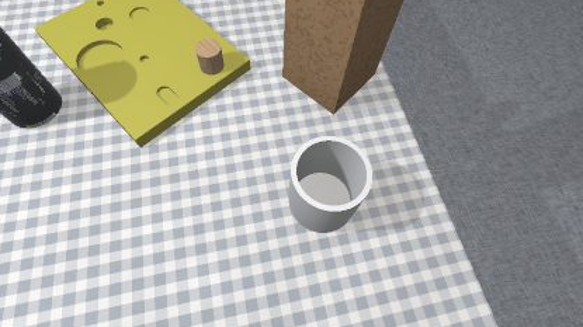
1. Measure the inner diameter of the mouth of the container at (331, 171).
5.7 centimeters
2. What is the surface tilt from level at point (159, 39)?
0 deg
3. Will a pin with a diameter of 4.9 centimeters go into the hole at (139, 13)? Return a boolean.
False
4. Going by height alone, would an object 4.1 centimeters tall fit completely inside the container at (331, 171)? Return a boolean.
True
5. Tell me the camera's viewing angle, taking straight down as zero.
25 deg
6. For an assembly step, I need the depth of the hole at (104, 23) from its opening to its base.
1.1 centimeters
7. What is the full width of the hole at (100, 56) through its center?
5.1 centimeters
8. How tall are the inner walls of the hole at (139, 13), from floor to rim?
0.3 centimeters
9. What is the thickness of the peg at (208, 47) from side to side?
2.7 centimeters
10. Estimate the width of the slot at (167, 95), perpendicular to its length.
1.6 centimeters
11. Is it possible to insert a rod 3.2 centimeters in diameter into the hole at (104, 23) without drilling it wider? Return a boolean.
False
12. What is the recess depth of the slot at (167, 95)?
0.4 centimeters
